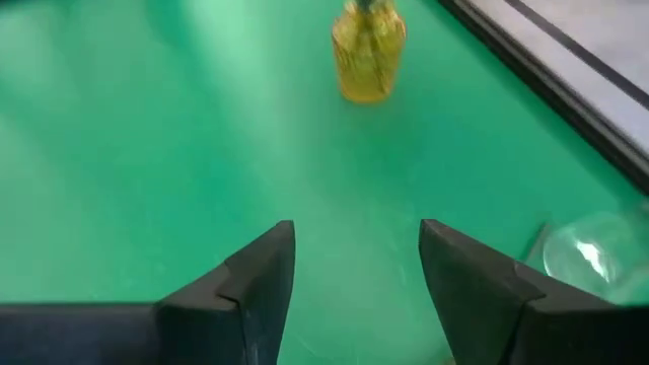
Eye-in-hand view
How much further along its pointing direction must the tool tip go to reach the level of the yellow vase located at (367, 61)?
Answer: 24 cm forward.
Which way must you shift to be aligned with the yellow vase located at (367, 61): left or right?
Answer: Right, that's it.
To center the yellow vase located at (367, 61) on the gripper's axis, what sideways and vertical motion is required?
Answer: Move the gripper 3 cm right and 5 cm up.
